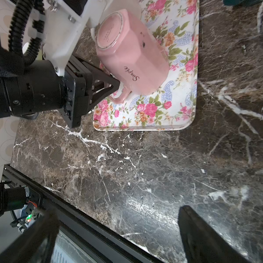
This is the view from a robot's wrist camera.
Still short of the floral tray at [171, 114] after the jaws advance 300 mm straight ahead?
Options: No | Yes
No

State the lateral offset of the pink mug at [132, 54] with respect to the gripper tips. No need to be exact.
Right by 20 mm

How far forward is the pink mug at [132, 54], measured from the fingertips along where the gripper points?
Options: 157 mm | 24 mm | 44 mm | 83 mm
157 mm

how far sideways is the floral tray at [171, 114] from the tool tip
Options: left by 87 mm | right by 87 mm
right by 87 mm

